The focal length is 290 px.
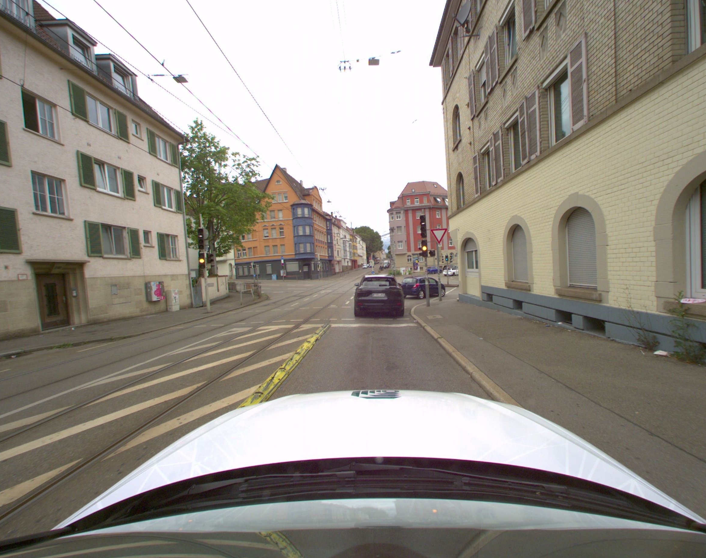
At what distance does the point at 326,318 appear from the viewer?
11.2m

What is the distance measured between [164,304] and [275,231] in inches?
1650

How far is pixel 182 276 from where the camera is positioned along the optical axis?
1935 centimetres

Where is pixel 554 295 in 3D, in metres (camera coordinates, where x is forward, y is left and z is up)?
(6.79, -4.90, -0.41)

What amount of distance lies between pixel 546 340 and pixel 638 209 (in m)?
2.69

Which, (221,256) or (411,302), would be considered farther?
(221,256)

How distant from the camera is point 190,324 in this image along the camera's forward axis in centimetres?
1216

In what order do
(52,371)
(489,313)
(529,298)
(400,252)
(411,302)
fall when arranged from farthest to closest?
(400,252) > (411,302) > (489,313) > (529,298) > (52,371)

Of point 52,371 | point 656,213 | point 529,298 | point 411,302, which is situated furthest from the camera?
point 411,302

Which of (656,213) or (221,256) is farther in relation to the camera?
(221,256)

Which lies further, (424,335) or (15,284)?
(15,284)

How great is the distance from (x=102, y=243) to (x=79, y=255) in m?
1.25

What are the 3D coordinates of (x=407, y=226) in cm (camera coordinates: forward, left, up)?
(6695, -1274, 1199)

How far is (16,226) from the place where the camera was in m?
10.8

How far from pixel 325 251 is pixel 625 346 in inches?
2657

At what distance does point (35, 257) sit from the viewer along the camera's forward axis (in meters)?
11.4

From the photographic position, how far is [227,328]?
33.8ft

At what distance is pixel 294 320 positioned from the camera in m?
11.0

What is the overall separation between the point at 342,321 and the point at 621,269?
25.4ft

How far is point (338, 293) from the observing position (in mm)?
24317

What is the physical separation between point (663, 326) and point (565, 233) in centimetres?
299

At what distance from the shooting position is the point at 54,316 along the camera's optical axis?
40.2 feet

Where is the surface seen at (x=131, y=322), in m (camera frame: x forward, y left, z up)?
(13.21, 9.42, -1.85)
